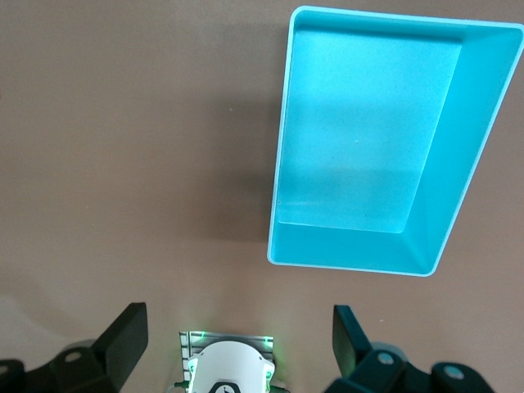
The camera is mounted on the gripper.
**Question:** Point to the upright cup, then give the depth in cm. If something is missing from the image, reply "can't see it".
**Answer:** can't see it

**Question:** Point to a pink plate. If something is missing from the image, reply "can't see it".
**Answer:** can't see it

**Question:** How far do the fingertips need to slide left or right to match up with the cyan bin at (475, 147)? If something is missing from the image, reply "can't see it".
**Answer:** Right 26.3 cm.

